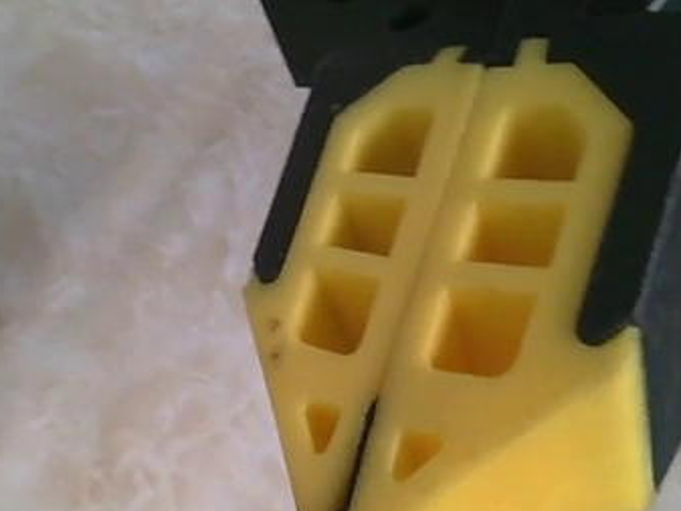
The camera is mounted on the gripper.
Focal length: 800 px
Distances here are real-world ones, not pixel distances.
Tell me the distance between the spot at (x=544, y=184) and the spot at (x=504, y=332).
Answer: About 1.7 cm, straight-line.
Between the spot at (x=15, y=419) and the spot at (x=675, y=25), which is at greater depth?
Answer: The spot at (x=15, y=419) lies farther out.
quick check: the spot at (x=247, y=19) or the spot at (x=504, y=332) closer to cam?
Answer: The spot at (x=504, y=332), I think.
Work out how far the spot at (x=621, y=364) is from the camera's viewpoint.
Answer: The camera is 8.1 cm from the spot at (x=621, y=364).
